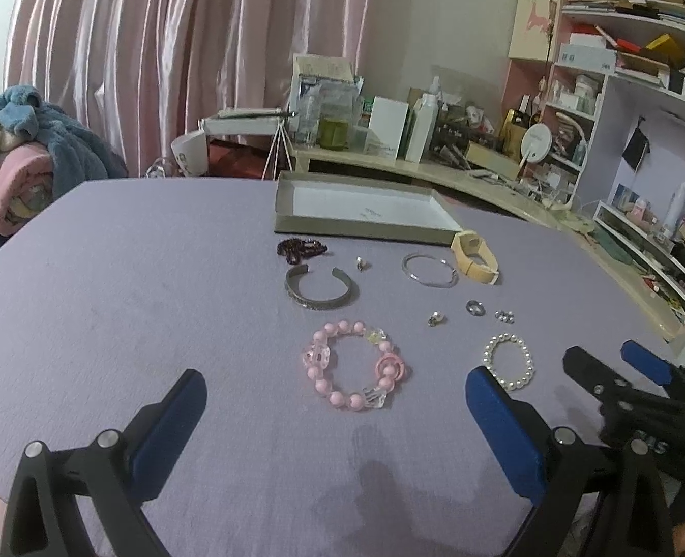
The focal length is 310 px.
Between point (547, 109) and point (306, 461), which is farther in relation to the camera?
point (547, 109)

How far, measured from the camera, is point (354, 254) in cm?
37.9

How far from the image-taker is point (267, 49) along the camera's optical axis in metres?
0.898

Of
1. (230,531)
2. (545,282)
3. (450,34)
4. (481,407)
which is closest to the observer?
(481,407)

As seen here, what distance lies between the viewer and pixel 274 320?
26.6 centimetres

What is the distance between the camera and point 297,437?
18.2 centimetres

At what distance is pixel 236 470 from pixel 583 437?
0.948 ft

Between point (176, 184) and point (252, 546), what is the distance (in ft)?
1.842

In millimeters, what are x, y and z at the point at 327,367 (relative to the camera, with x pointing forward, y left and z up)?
(234, 12, -68)

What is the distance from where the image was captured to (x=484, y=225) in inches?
21.85

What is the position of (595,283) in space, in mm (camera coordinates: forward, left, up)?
(461, -491, -5)

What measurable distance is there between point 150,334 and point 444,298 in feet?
0.974

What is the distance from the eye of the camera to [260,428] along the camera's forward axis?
0.182 metres

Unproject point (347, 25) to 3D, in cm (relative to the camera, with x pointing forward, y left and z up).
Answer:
(88.0, -2.3, 94.3)

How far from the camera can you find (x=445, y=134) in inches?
42.35

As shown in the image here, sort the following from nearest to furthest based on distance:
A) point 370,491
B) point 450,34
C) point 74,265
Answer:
point 370,491, point 74,265, point 450,34

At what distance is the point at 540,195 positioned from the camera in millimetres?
930

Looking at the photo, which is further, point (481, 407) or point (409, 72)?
point (409, 72)

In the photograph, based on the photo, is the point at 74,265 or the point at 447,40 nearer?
the point at 74,265

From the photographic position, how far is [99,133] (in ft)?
2.924

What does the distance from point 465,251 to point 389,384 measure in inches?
10.72

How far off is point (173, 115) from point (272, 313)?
106.3 centimetres

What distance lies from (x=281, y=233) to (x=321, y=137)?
577mm
